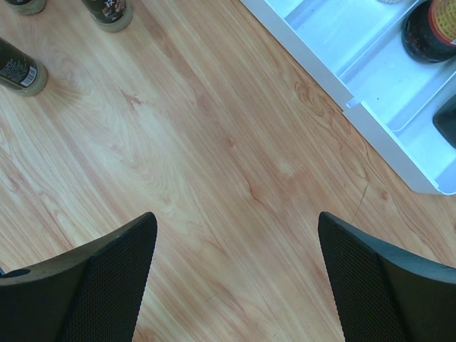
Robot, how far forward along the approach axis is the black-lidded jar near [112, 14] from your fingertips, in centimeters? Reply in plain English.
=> The fingertips would come level with the black-lidded jar near [112, 14] after a forward move of 22.0 cm.
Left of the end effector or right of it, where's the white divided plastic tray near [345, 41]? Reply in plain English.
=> To line up with the white divided plastic tray near [345, 41], the gripper must shift right.
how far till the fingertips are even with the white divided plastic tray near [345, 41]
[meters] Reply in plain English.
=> The along-axis distance from the fingertips to the white divided plastic tray near [345, 41] works out to 0.246 m.
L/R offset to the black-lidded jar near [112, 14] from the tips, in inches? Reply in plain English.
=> Measured left/right from the fingertips, the black-lidded jar near [112, 14] sits 4.8 in left.
